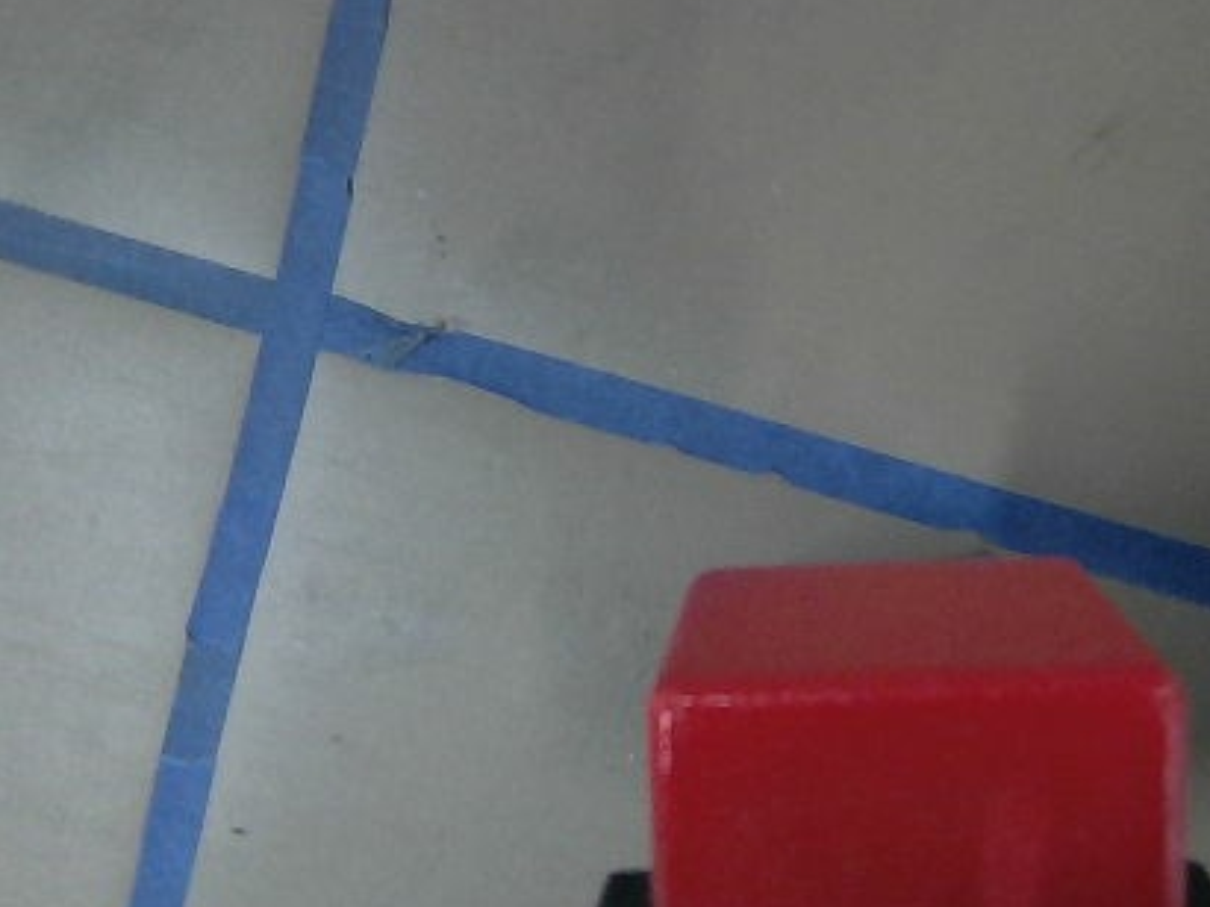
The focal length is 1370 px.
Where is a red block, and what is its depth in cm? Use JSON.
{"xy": [922, 867], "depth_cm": 14.3}
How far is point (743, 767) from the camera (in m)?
0.14
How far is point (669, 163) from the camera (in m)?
0.23
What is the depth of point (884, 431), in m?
0.23
